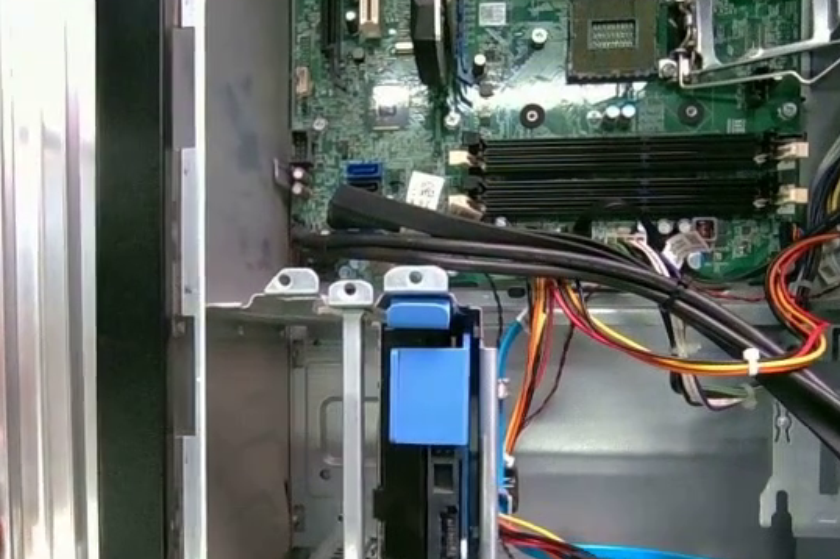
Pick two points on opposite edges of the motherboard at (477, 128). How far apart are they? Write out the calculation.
Physical size ≈ 24.5 cm
Edge pixels: (292, 128), (803, 128)
Apparent size = 803 - 292 = 511 px
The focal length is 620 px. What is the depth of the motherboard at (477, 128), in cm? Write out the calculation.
Distance from the camera = focal length × physical size / apparent size = 620 × 24.5 / 511 = 29.7 cm
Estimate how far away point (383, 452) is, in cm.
17.1
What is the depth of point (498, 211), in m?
0.296
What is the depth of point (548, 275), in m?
0.237
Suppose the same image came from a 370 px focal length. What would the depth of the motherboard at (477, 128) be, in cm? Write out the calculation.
Distance from the camera = focal length × physical size / apparent size = 370 × 24.5 / 511 = 17.7 cm
